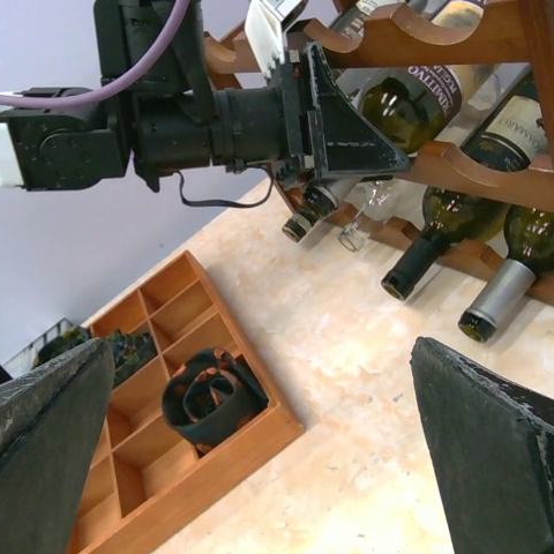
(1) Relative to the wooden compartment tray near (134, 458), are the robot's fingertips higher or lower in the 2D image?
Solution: higher
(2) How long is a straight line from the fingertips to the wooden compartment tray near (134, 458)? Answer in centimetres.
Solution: 42.3
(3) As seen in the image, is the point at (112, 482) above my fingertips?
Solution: nope
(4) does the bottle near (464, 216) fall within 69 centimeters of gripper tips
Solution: yep
